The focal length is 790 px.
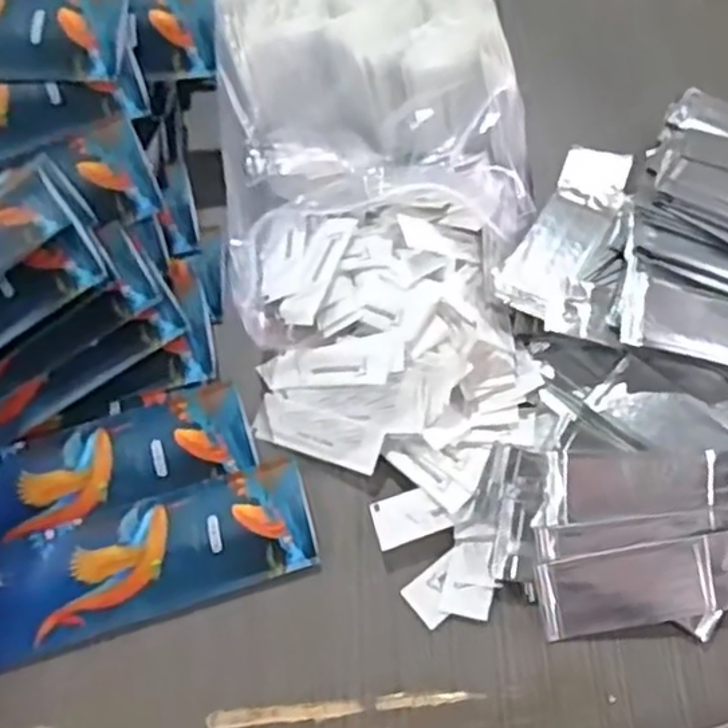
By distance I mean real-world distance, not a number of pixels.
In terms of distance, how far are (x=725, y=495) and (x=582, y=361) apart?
12.7cm

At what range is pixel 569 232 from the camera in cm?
53.2

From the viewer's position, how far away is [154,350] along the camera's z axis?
0.556m

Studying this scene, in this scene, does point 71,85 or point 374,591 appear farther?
point 71,85

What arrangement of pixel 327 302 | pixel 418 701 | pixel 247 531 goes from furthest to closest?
pixel 327 302 → pixel 247 531 → pixel 418 701

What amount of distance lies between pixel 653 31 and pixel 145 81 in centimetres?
40.9

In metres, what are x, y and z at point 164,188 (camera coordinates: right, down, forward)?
(-0.133, -0.122, 0.606)

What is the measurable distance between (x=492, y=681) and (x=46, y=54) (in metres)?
0.507

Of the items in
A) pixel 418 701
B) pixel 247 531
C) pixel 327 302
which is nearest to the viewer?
pixel 418 701

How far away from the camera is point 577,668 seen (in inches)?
17.27

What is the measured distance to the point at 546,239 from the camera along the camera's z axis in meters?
0.528

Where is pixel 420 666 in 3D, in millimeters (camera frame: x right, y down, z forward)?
(35, 178, 456)

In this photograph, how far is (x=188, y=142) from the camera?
2.245ft

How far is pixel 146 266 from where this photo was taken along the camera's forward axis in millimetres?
568

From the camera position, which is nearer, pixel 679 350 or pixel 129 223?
pixel 679 350

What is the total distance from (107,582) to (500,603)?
232 millimetres

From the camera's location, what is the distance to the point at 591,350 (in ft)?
1.660

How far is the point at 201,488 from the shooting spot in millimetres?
523

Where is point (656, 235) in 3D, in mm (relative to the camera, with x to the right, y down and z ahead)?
(195, -85, 500)

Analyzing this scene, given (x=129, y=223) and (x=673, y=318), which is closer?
(x=673, y=318)

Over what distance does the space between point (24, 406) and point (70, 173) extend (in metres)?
0.160

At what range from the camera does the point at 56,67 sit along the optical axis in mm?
599

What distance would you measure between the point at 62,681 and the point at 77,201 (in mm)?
303
